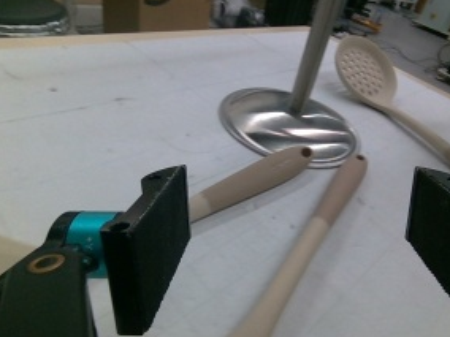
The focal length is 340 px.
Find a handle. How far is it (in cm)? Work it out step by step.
Position in the image: (284, 163)
Opposite edges: (243, 170), (255, 194)
Size in pixels = sqrt((255 - 243)^2 + (194 - 170)^2) = 27 px
Actual size ≈ 2.0 cm
Depth = focal length * actual size / size in pixels = 340 * 2.0 / 27 = 25.2 cm
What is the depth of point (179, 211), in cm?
9.7
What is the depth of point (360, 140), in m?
0.364
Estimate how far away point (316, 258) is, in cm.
22.3
